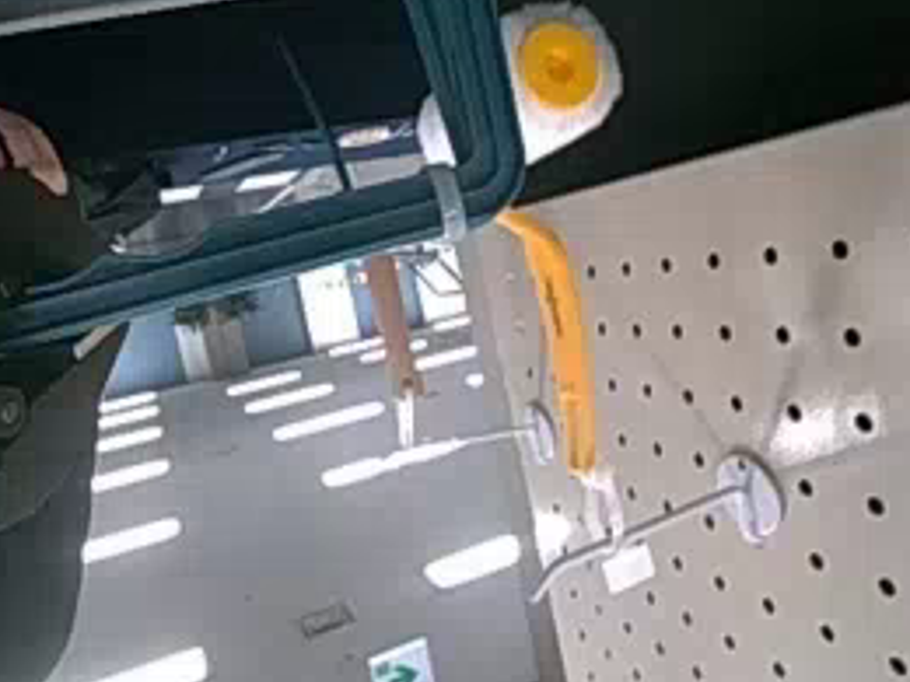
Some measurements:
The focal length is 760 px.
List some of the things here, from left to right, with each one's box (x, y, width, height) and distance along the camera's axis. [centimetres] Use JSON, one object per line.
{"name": "yellow handled tool", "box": [497, 210, 98, 269], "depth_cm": 27.5}
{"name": "metal pegboard hook", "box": [532, 451, 256, 151], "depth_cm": 29.9}

